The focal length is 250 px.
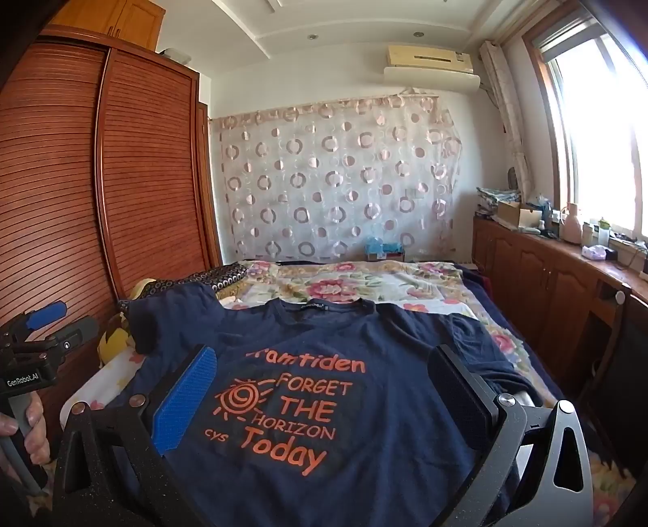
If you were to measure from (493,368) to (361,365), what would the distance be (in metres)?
0.179

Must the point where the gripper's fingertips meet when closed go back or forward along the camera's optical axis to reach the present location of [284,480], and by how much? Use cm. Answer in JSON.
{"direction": "forward", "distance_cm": 3.3}

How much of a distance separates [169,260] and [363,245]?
1534 millimetres

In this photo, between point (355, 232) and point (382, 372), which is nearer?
point (382, 372)

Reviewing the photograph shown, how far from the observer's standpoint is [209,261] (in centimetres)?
141.5

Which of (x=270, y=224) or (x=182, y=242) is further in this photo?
(x=270, y=224)

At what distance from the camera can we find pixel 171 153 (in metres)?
1.004

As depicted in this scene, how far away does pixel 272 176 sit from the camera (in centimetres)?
203.7

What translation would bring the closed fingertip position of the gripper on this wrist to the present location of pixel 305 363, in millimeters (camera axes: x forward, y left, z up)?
(198, 22, -79)

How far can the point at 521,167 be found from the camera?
4.366 feet

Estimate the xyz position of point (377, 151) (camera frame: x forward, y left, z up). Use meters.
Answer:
(1.834, -0.457, 1.036)

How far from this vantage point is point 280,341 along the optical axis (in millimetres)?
382

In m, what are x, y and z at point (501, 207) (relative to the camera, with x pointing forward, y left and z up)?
(1.419, -1.303, 0.511)

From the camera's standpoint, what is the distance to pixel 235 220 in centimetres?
224.0

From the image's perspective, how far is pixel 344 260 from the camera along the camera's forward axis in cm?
218.6

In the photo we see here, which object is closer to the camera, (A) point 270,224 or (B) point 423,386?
(B) point 423,386

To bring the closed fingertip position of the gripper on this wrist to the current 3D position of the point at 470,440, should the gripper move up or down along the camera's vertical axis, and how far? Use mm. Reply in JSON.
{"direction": "down", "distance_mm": 19}

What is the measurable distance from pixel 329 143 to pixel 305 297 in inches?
56.33

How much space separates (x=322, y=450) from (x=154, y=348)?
30.2 cm

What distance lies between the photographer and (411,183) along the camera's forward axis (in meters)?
1.868

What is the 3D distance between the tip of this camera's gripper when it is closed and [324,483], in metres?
0.139

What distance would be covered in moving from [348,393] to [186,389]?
22.6 centimetres

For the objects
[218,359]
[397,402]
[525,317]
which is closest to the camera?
[397,402]

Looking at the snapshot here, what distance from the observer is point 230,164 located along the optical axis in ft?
6.739

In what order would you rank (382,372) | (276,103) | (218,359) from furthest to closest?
1. (276,103)
2. (218,359)
3. (382,372)

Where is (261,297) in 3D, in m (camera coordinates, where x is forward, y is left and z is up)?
(1.129, 0.273, -0.088)

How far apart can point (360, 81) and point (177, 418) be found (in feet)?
7.746
